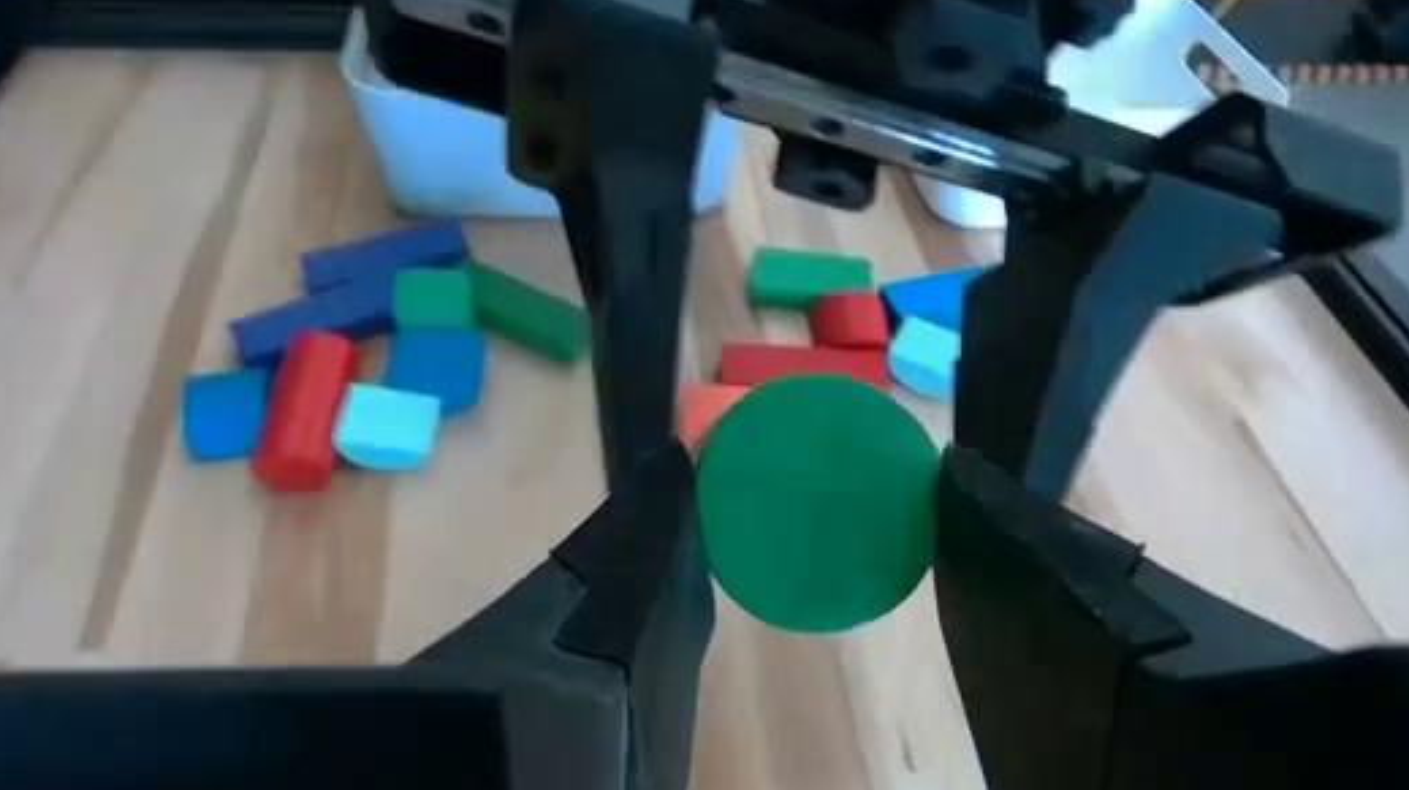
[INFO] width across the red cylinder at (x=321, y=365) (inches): 1
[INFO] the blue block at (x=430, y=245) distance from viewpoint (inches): 17
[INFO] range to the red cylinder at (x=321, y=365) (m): 0.36
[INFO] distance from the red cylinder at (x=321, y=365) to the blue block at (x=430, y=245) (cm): 9
